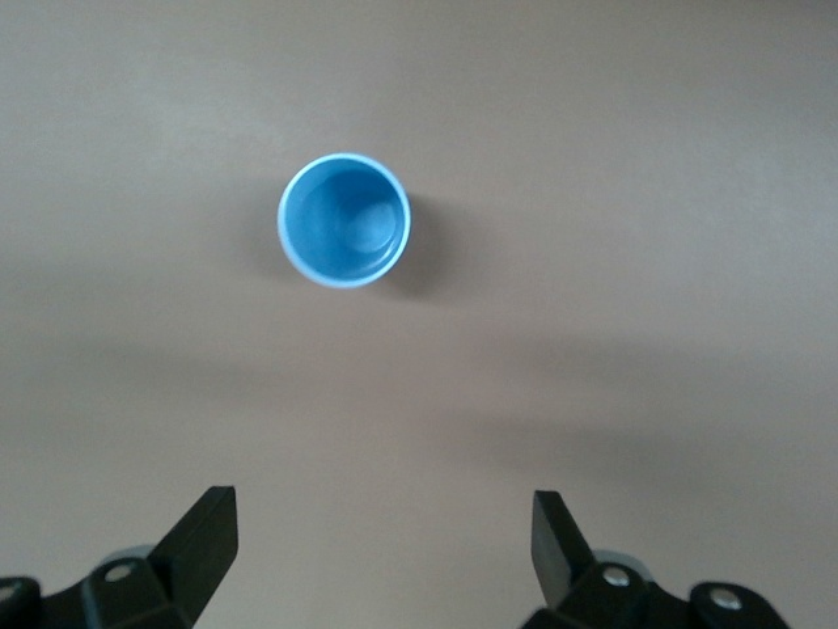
From the wrist cam's point of view, where is the light-blue cup at (345, 209) relative to the gripper's aim, horizontally and vertically?
A. left by 4.8 centimetres, up by 11.6 centimetres
B. right by 4.8 centimetres, up by 11.6 centimetres
C. right by 4.8 centimetres, down by 11.6 centimetres
D. left by 4.8 centimetres, down by 11.6 centimetres
-> A
What's the camera's distance to the light-blue cup at (345, 209)?
A. 23.9 centimetres
B. 14.3 centimetres
C. 66.6 centimetres
D. 39.9 centimetres
-> D
